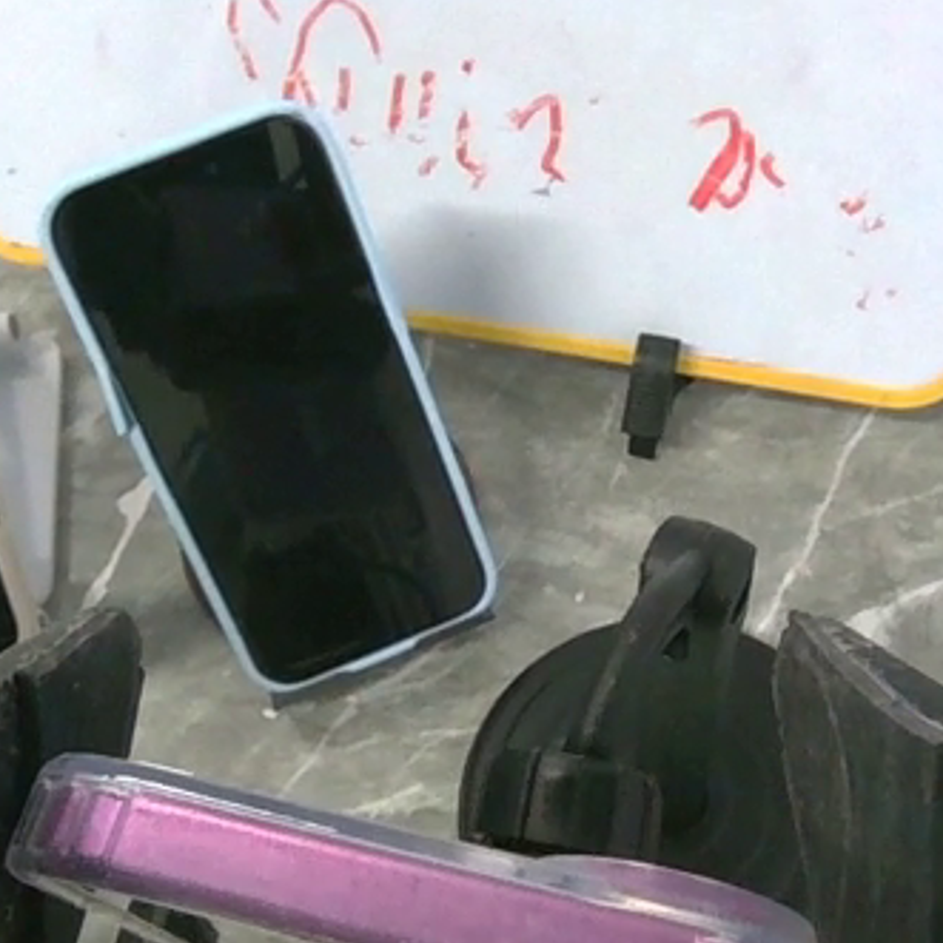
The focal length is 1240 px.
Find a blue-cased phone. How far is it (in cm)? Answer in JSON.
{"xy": [209, 240], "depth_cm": 30.0}
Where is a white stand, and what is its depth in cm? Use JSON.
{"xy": [7, 363], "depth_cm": 42.9}
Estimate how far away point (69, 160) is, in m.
0.416
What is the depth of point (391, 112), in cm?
38.3
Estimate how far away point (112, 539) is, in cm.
39.8
